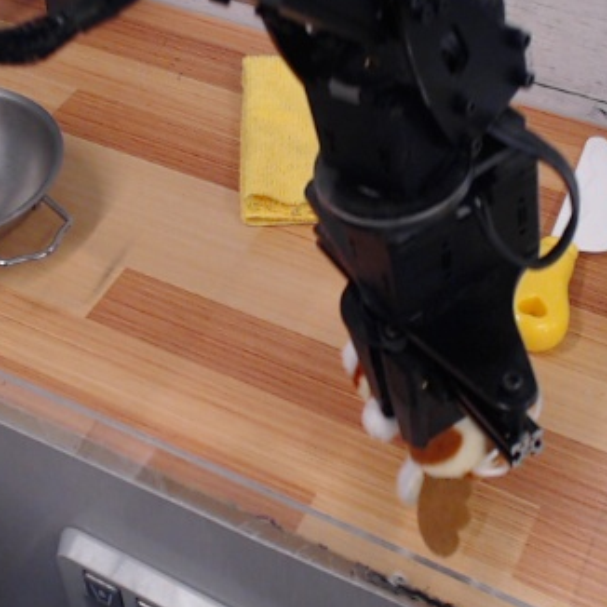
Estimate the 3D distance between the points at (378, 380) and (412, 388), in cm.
3.7
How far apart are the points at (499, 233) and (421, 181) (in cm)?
4.1
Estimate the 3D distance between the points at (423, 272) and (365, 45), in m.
0.064
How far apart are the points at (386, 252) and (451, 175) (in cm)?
2.5
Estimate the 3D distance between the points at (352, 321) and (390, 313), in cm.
3.1
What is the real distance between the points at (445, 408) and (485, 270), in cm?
5.8
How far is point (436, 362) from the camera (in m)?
0.309
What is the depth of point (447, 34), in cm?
23.4
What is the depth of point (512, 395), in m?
0.281
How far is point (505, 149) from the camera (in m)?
0.278
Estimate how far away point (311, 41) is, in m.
0.270
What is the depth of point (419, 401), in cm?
31.7
